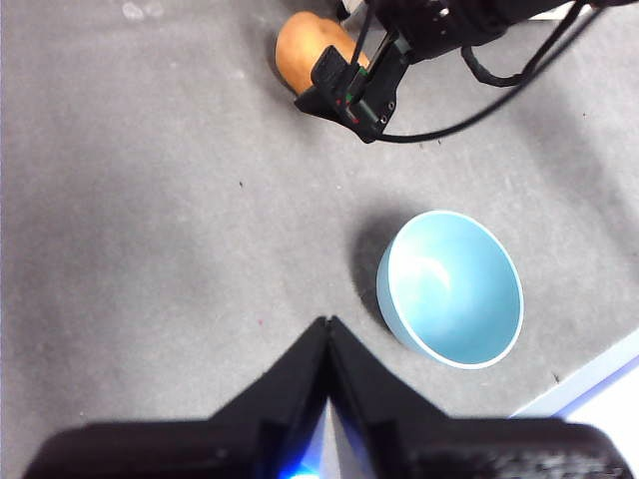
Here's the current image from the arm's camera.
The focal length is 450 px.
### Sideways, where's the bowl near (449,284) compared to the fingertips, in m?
right by 0.106

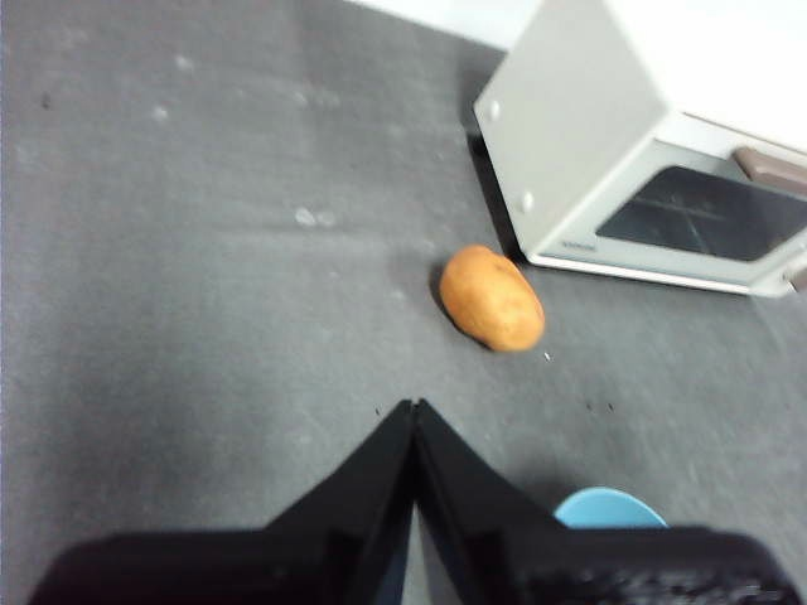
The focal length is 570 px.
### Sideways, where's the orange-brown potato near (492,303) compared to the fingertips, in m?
right by 0.058

